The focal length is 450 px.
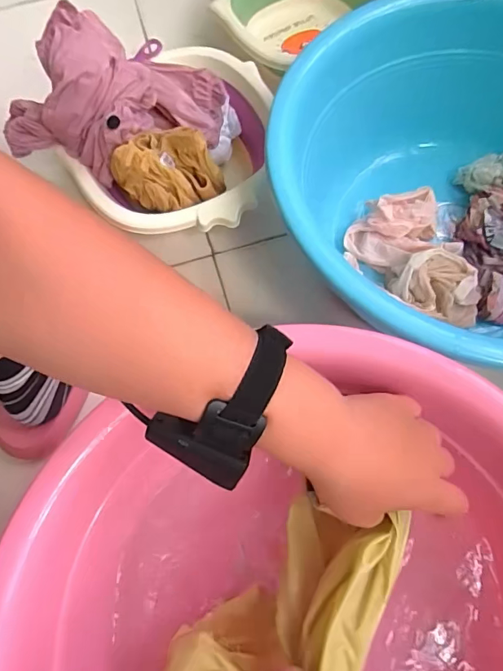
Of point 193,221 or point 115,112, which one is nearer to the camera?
point 115,112

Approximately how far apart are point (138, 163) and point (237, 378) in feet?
1.093

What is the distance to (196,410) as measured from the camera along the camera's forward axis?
0.255m

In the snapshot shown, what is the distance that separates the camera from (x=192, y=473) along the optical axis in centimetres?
44.9

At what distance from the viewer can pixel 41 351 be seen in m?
0.223

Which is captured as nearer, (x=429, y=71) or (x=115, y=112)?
(x=115, y=112)

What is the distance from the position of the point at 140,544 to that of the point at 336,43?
557mm

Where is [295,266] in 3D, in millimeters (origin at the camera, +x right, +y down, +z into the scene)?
(61, -96, 626)

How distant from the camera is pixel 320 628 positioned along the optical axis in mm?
320

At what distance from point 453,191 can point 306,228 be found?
321 mm

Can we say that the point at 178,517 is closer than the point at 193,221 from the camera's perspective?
Yes

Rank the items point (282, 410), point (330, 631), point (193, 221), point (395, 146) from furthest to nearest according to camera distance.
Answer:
1. point (395, 146)
2. point (193, 221)
3. point (330, 631)
4. point (282, 410)

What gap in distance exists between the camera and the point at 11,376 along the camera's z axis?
0.434 metres

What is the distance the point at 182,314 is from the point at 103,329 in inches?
1.55

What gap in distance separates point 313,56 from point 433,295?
11.39 inches

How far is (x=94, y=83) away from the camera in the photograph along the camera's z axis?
47.2 cm

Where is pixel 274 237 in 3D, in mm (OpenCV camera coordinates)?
(30, -130, 602)

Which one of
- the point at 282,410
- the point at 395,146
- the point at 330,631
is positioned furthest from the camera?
the point at 395,146

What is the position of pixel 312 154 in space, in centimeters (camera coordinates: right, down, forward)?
(7.2, -21.1, 52.8)

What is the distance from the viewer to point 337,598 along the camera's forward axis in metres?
0.323

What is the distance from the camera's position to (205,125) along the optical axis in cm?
53.5

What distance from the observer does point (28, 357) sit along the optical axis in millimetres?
230

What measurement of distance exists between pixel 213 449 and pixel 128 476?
0.180m
